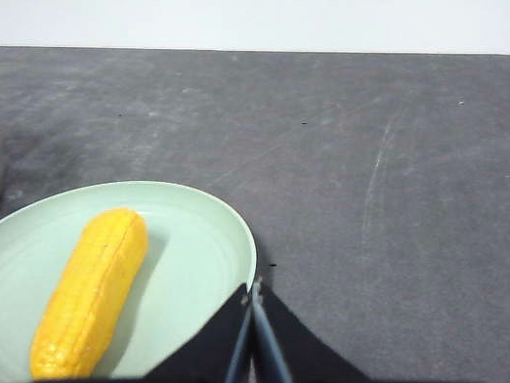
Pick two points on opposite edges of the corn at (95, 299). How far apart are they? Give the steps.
True size ≈ 3.9 cm
Edge pixels: (57, 283), (120, 310)
Size in pixels = √((120 − 57)² + (310 − 283)²) = 69 px
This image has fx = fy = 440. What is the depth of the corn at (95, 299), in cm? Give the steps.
Depth = focal length × true size ÷ size in pixels = 440 × 3.9 ÷ 69 = 24.9 cm
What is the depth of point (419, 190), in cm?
39.0
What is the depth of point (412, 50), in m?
0.72
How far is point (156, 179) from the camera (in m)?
0.42
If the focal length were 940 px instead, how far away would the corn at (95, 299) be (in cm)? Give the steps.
Depth = focal length × true size ÷ size in pixels = 940 × 3.9 ÷ 69 = 53.1 cm
